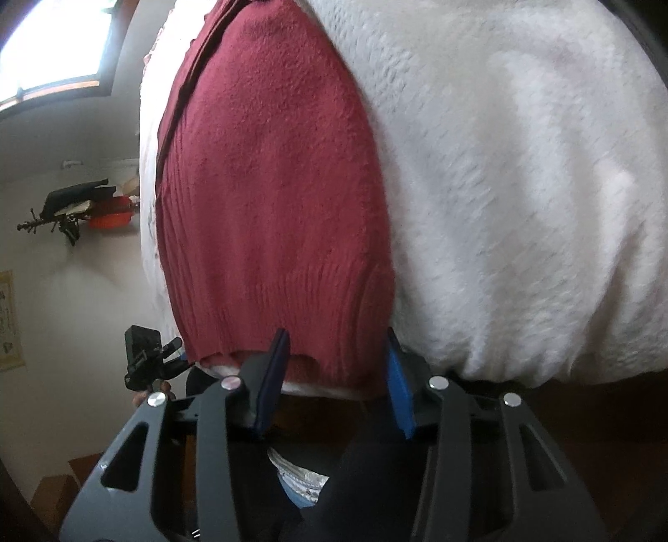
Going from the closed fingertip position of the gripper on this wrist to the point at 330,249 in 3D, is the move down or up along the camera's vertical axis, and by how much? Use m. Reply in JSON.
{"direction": "up", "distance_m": 0.048}

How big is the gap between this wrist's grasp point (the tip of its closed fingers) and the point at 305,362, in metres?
0.041

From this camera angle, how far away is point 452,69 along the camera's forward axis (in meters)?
0.067

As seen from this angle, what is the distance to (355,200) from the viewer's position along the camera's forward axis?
0.108m

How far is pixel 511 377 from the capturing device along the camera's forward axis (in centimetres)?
8.2

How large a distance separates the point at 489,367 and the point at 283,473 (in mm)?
426

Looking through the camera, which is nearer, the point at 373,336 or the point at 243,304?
the point at 373,336

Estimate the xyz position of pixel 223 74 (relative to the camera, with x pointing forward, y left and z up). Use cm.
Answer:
(18.0, 10.9, 19.7)

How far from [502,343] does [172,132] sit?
500 millimetres

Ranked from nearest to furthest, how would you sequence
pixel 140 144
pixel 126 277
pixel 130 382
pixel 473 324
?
pixel 473 324
pixel 130 382
pixel 140 144
pixel 126 277

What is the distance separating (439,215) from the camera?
0.087 metres

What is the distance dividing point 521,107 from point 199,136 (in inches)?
11.47

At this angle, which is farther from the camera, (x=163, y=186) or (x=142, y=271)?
(x=142, y=271)

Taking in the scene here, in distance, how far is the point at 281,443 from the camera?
1.291 ft

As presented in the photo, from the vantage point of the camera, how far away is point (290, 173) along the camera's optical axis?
13.5 cm

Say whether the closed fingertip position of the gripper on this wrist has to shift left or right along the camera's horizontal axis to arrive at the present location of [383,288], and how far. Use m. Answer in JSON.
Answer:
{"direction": "right", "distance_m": 0.020}

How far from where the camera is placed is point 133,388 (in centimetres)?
32.8

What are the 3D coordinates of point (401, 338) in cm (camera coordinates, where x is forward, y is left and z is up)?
(10.9, -3.0, -2.9)

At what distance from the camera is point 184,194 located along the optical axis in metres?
0.283

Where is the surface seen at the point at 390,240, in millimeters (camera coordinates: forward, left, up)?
(103, -23, 14)

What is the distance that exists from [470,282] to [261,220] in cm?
13.0

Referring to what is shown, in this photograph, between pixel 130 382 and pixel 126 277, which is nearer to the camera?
pixel 130 382

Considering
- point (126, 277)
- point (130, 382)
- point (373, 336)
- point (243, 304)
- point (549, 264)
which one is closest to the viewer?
point (549, 264)

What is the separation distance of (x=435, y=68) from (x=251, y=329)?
0.207 m

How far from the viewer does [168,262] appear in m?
0.384

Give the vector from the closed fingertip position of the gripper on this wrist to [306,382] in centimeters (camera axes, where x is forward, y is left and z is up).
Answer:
(3.7, 2.0, -3.9)

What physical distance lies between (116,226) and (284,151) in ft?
8.466
